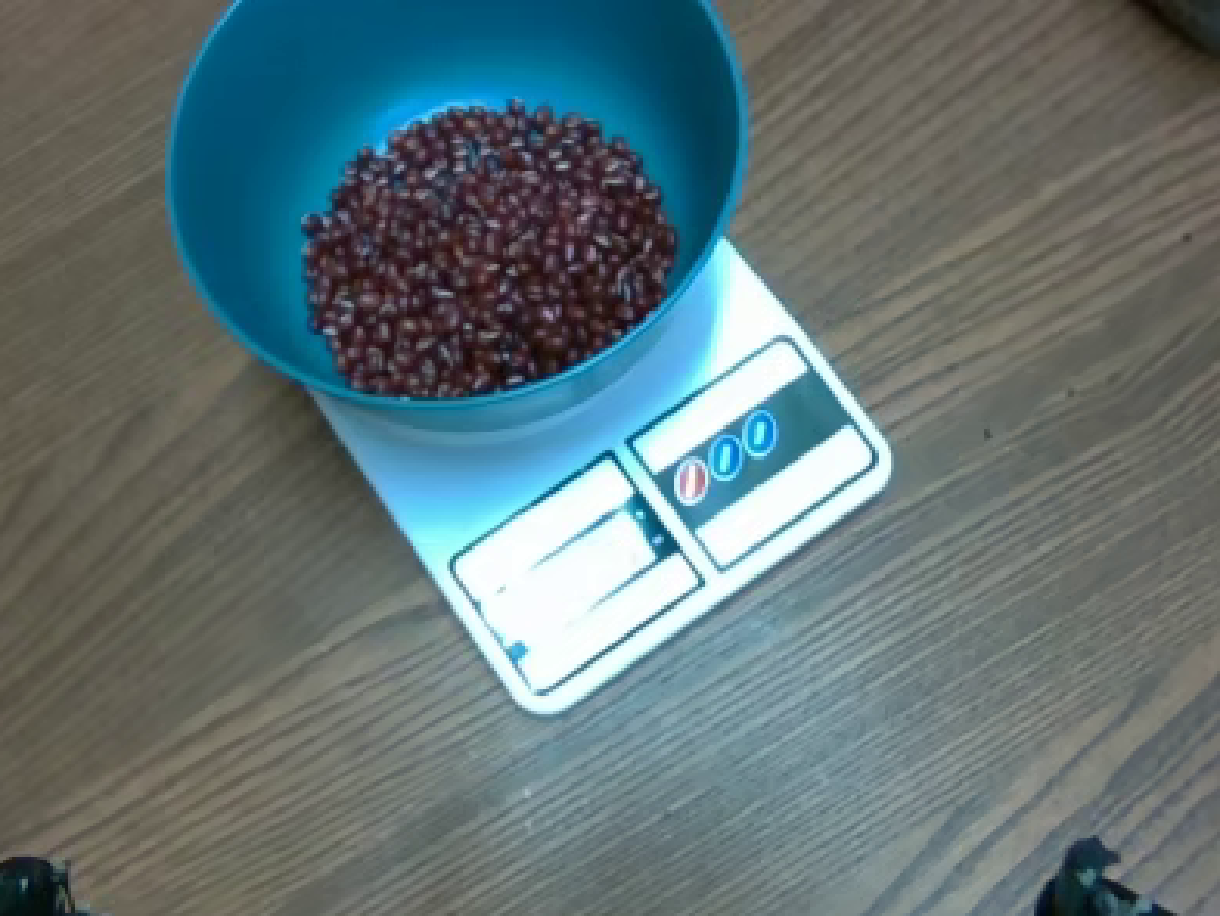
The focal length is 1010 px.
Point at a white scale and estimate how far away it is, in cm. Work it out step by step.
Location: (600, 516)
Edges: (423, 564), (792, 318)
Size in pixels = sqrt((792 - 423)^2 + (564 - 318)^2) = 443 px
Physical size: about 15.4 cm
Depth = focal length * physical size / size in pixels = 1010 * 15.4 / 443 = 35.1 cm
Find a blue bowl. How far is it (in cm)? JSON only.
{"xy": [318, 72], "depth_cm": 33.4}
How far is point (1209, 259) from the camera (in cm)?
36.4
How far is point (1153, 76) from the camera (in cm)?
38.4
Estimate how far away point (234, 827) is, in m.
0.350
